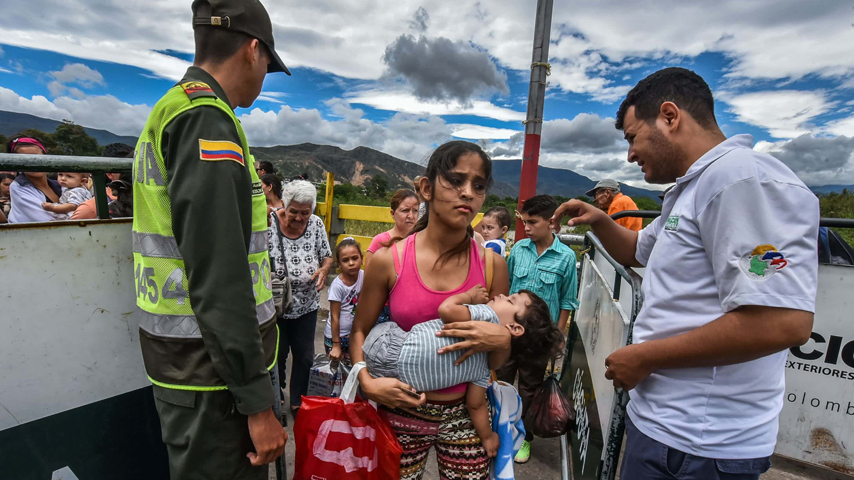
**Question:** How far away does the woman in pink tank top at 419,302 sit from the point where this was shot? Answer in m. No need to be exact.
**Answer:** 1.30 meters.

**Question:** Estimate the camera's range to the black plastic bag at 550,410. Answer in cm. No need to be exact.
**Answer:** 172 centimeters.

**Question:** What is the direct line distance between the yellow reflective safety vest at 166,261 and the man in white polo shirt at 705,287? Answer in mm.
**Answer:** 1124 millimeters.

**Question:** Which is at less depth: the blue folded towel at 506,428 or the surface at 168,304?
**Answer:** The surface at 168,304.

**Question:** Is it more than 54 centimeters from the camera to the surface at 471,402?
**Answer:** Yes.

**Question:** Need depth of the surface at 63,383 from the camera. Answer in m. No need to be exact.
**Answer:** 1.24 meters.

